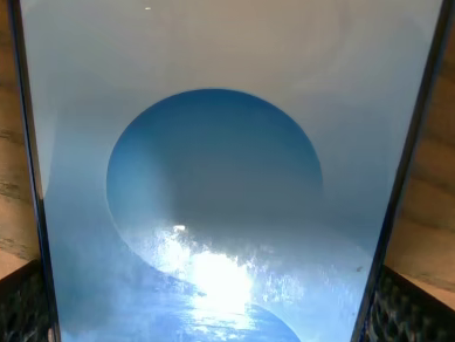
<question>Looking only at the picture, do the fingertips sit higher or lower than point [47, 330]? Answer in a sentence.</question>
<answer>The fingertips are higher in the picture.</answer>
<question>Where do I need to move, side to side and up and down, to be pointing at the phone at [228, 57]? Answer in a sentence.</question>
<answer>Shift 0.4 cm to the right and 5.7 cm up.</answer>
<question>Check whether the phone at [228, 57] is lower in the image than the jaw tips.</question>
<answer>No.</answer>
